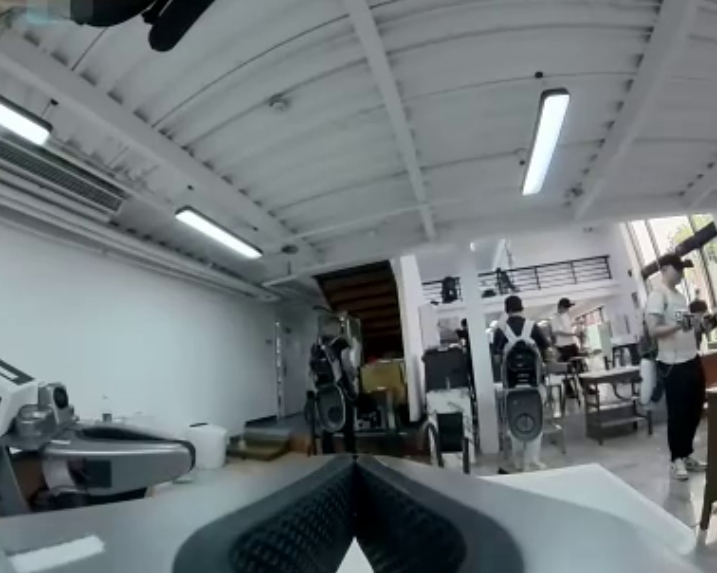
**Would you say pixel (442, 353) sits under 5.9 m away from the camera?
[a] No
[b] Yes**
[b] Yes

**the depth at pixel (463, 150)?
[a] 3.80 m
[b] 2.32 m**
[b] 2.32 m

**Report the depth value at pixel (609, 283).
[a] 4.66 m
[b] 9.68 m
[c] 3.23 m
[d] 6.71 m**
[a] 4.66 m

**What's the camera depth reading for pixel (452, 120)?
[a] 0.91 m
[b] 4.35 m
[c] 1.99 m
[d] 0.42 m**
[c] 1.99 m

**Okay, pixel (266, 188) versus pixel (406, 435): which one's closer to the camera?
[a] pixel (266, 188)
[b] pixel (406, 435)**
[a] pixel (266, 188)

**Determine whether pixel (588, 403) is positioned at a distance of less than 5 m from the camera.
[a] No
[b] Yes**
[b] Yes

